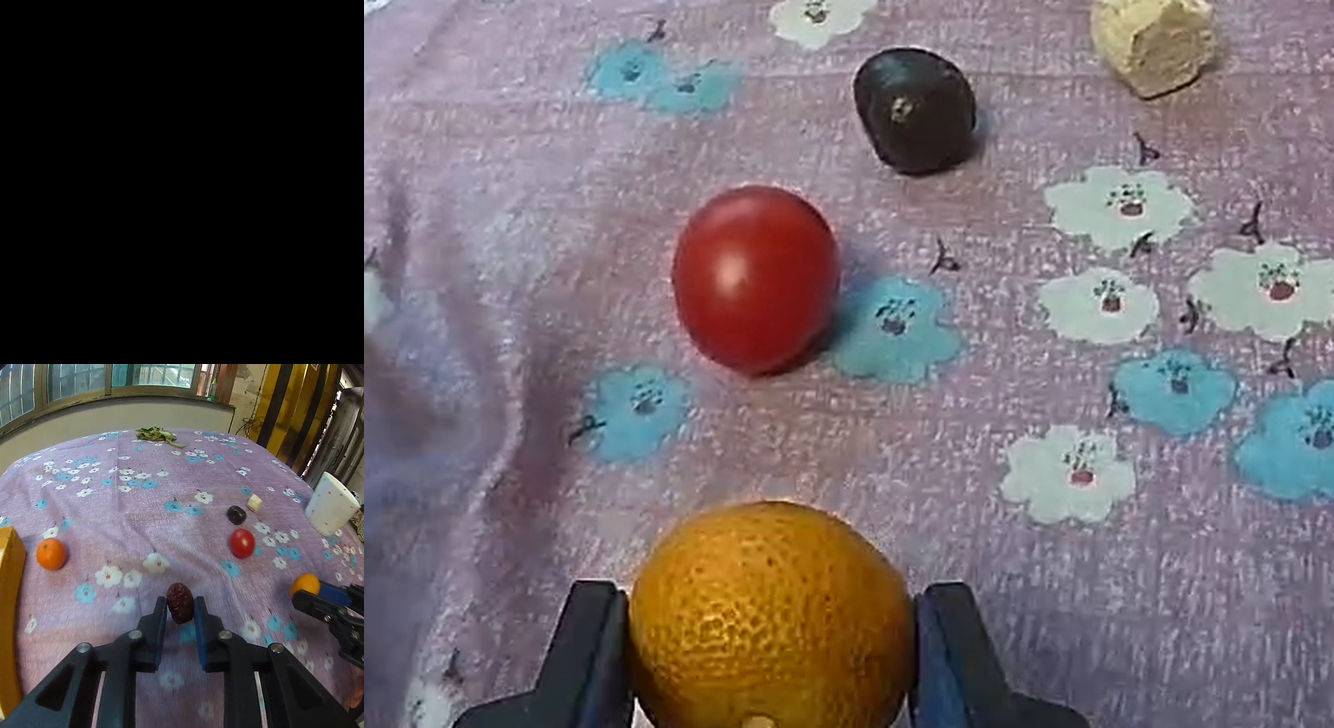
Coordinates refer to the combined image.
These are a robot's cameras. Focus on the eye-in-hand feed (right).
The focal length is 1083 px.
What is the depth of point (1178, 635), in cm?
14.2
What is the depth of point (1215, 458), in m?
0.158
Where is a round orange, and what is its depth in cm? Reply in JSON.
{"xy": [772, 665], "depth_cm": 10.4}
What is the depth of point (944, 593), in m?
0.112
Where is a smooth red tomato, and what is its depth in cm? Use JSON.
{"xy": [754, 279], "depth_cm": 17.9}
